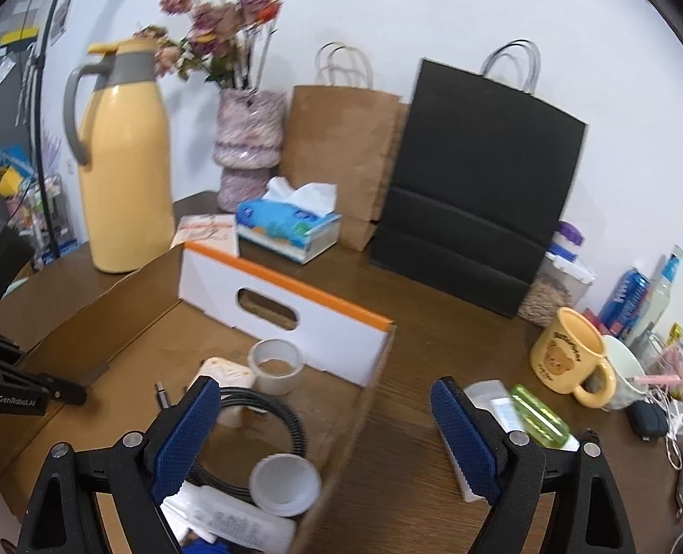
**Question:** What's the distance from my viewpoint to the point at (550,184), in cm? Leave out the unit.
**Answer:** 30.3

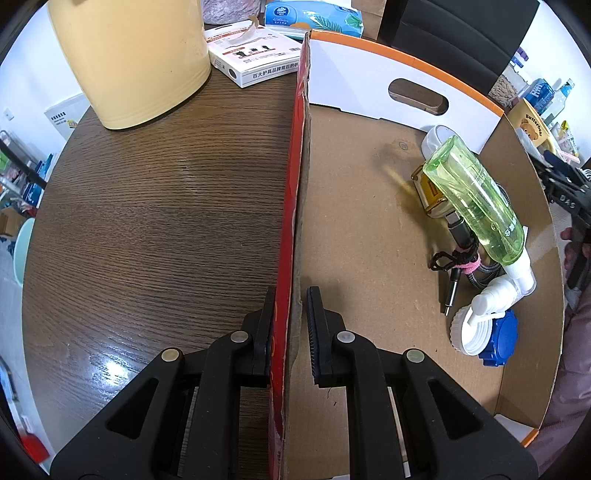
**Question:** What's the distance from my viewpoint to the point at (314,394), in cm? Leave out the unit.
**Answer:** 11.3

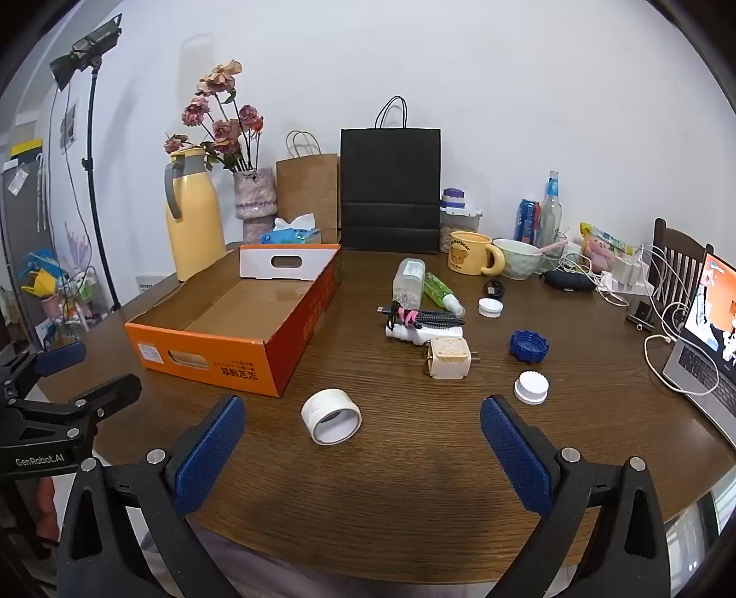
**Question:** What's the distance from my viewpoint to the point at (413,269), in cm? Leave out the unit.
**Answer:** 41.0

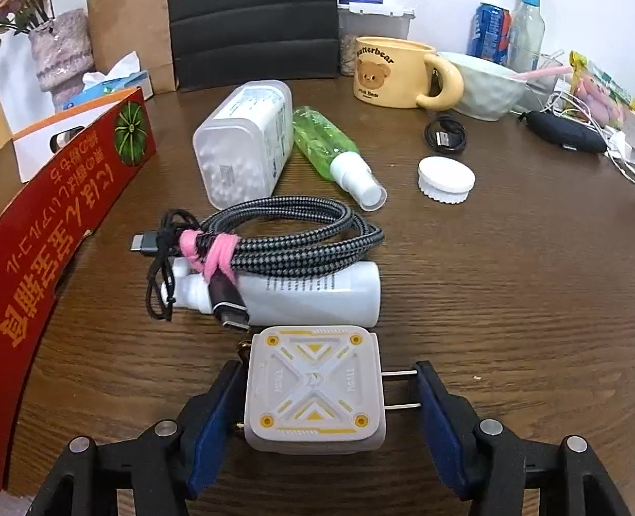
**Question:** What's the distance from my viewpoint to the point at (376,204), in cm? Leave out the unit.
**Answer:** 17.7

